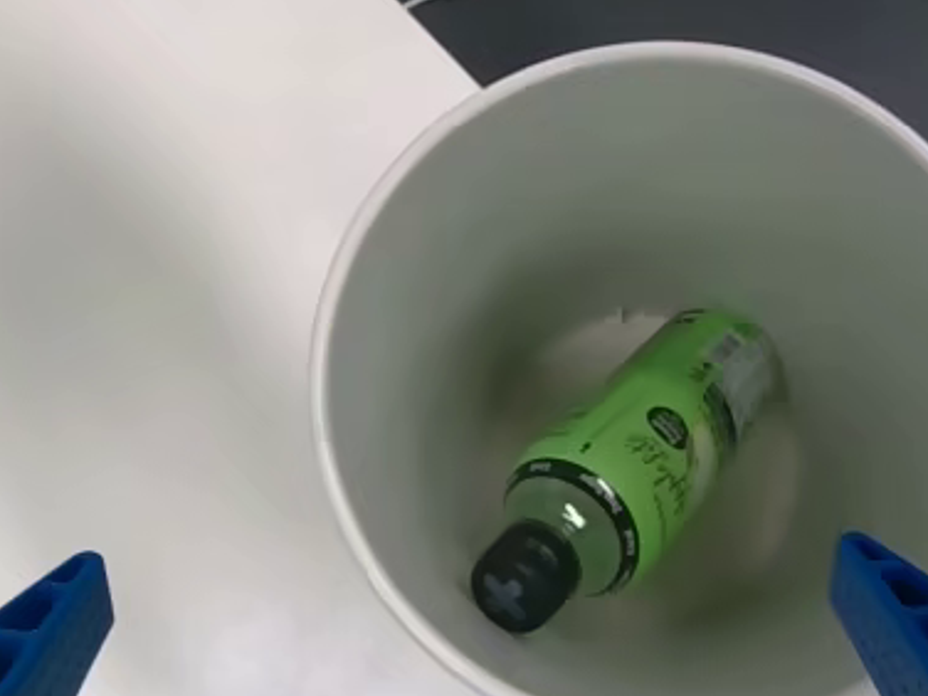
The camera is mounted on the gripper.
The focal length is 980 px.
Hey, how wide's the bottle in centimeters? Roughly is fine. 6
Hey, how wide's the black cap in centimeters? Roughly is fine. 3
